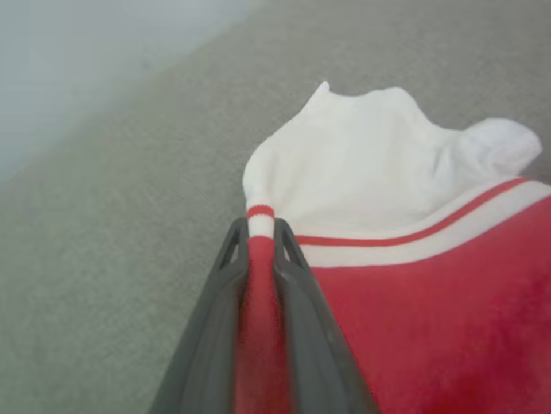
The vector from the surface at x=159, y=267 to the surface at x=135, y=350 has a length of 1.7 in.
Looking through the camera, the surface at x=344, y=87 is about 8.6 in away.
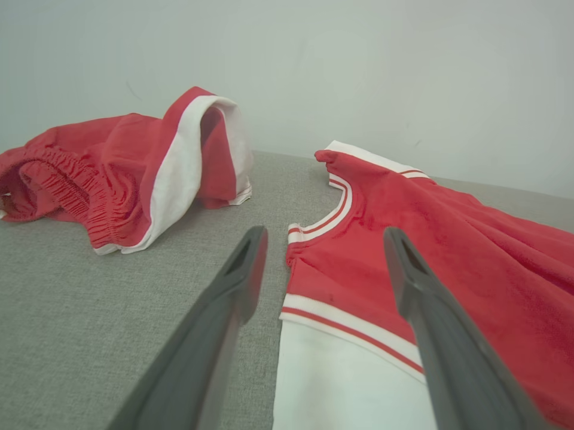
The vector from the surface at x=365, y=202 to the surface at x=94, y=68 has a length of 22.0 in.
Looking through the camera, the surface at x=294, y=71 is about 20.8 in away.
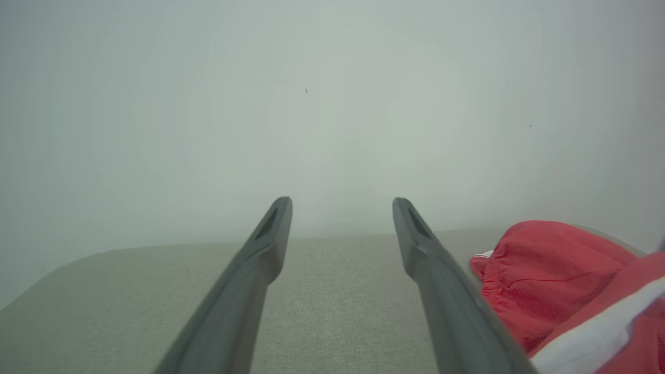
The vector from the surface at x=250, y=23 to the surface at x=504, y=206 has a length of 29.6 in.
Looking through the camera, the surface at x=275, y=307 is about 11.3 in away.
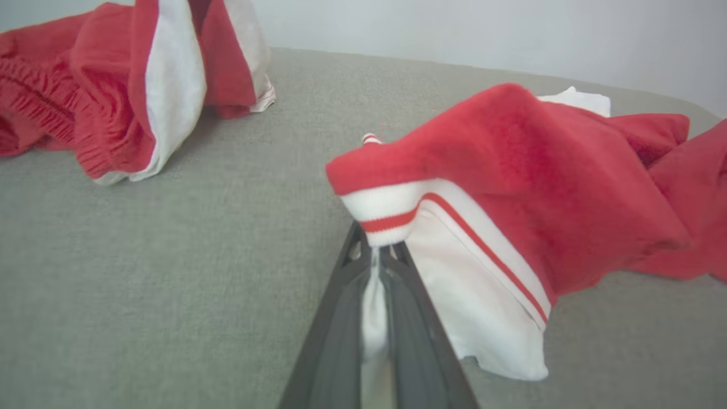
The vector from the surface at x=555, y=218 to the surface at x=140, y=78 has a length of 9.0 in.
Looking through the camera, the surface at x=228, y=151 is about 7.9 in away.
